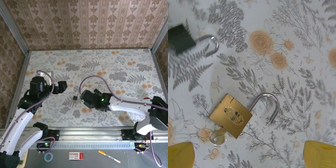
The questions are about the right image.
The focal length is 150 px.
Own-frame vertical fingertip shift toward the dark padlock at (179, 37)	Up.
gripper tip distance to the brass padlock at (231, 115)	10cm.
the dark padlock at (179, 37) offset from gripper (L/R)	Left: 8cm.
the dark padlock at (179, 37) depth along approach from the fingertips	13cm.
